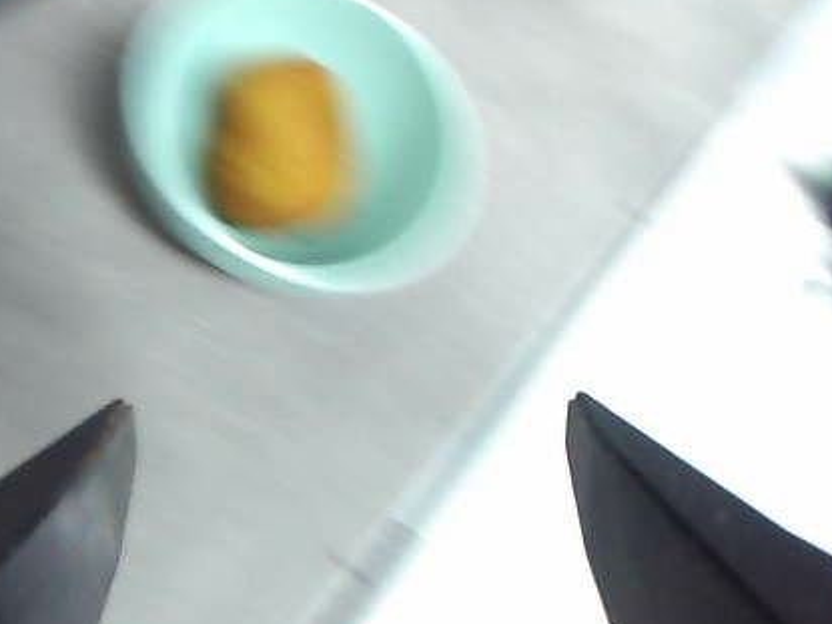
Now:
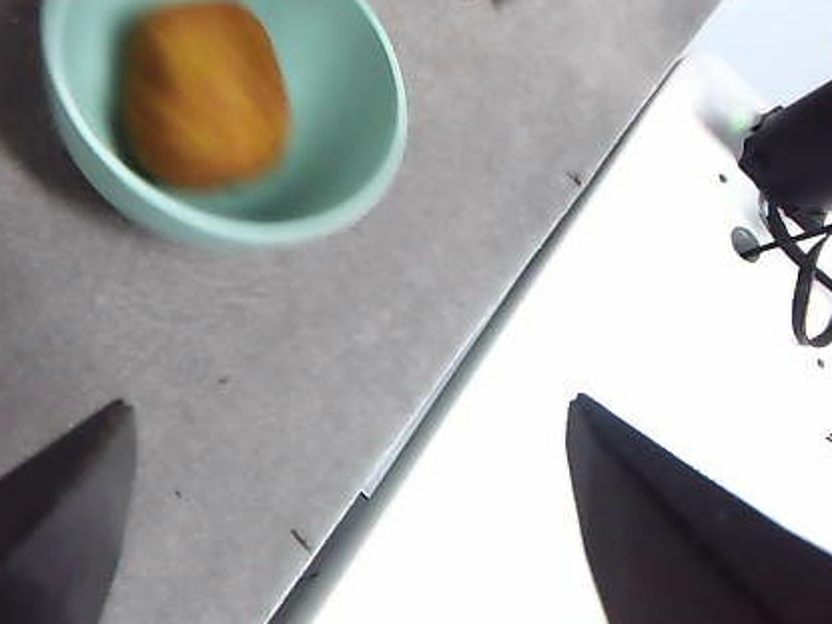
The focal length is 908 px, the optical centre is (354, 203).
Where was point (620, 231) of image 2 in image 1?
[674, 268]
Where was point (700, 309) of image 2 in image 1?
[754, 351]
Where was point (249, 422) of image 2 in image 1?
[295, 444]
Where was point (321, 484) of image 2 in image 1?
[364, 509]
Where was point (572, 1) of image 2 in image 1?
[632, 34]
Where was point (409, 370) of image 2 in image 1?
[456, 399]
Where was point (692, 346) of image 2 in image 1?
[745, 387]
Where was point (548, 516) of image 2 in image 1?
hidden
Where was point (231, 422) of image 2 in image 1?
[277, 443]
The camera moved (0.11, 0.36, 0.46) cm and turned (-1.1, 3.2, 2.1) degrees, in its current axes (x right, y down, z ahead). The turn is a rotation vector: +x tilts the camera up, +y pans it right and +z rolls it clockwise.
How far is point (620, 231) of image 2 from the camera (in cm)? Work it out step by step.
Same point in image 1: (674, 268)
Lens distortion: small
Without the rotation = (674, 268) rotated by (1.1, -3.2, -2.1) degrees = (620, 239)
Parallax in y = 239 - 231 = 8 px, too small to triangulate
Depth by eye ≈ 44.3 cm
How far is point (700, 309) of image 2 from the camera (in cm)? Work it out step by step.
Same point in image 1: (754, 351)
Lens distortion: small
Without the rotation = (754, 351) rotated by (1.1, -3.2, -2.1) degrees = (699, 317)
Parallax in y = 317 - 309 = 8 px, too small to triangulate
Depth by eye ≈ 44.6 cm
